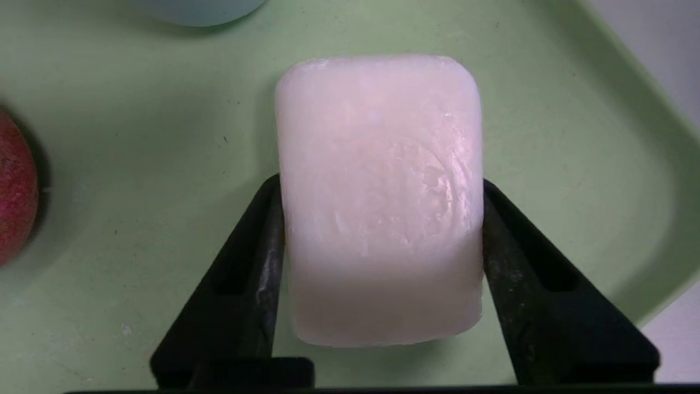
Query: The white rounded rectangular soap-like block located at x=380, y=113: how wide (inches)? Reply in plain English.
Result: The span of the white rounded rectangular soap-like block located at x=380, y=113 from edge to edge is 2.3 inches.
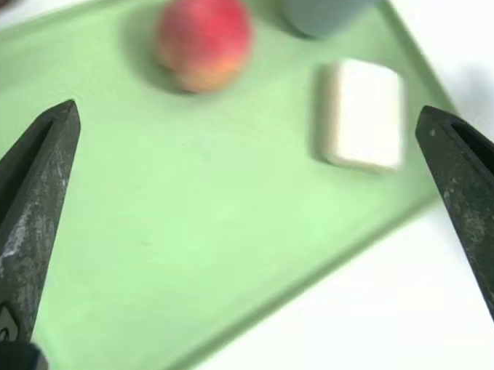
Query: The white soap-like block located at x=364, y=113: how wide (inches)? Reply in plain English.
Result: The span of the white soap-like block located at x=364, y=113 from edge to edge is 2.6 inches.
